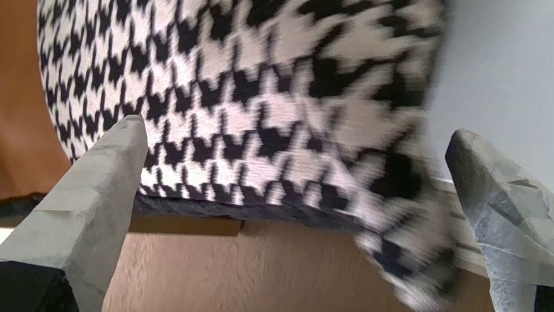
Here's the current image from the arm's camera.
> What's the camera's distance to the spot at <351, 243>? Reply in plain English.
From the lens, the spot at <351, 243> is about 807 mm away.
> How far does the spot at <151, 268> lie from the point of view of this shot? Reply in plain English.
Seen from the camera, the spot at <151, 268> lies at a depth of 1282 mm.
> farther from camera: the spot at <452, 123> or the spot at <150, 247>? Reply in plain English.
Between the spot at <452, 123> and the spot at <150, 247>, the greater distance from the camera belongs to the spot at <150, 247>.
